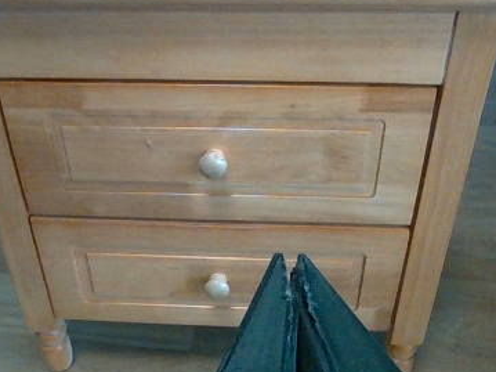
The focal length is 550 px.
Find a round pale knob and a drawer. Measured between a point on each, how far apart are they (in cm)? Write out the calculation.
Round pale knob: pixel (217, 288), depth ≈ 55.5 cm
Drawer: pixel (102, 150), depth ≈ 49.2 cm
Difference across the image ≈ 17.3 cm
Depth difference = 55.5 - 49.2 = 6.3 cm
Total distance = sqrt(difference across the image^2 + depth difference^2) = sqrt(17.3^2 + 6.3^2) = 18.4 cm
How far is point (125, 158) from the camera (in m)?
0.496
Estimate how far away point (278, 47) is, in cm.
43.0
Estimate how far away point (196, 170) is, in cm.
49.8
